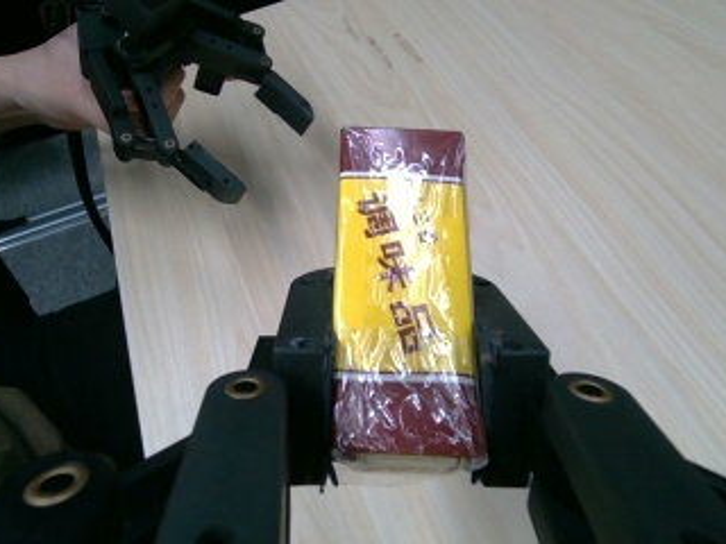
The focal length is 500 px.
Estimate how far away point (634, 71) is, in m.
0.392
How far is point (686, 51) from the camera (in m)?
0.397
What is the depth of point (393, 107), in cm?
40.7
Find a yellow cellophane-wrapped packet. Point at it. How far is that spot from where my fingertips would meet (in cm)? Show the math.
Where the fingertips would meet: at (378, 300), depth ≈ 11.2 cm
Yellow cellophane-wrapped packet: at (409, 425), depth ≈ 7.6 cm
Forward = object depth − fingertip depth = 7.6 − 11.2 = -3.6 cm
Right of the fingertips ≈ 0.2 cm
Down from the fingertips ≈ 1.7 cm
Straight-line distance = √(forward² + right² + down²) = √((-3.6)² + 0.2² + 1.7²) = 4.0 cm
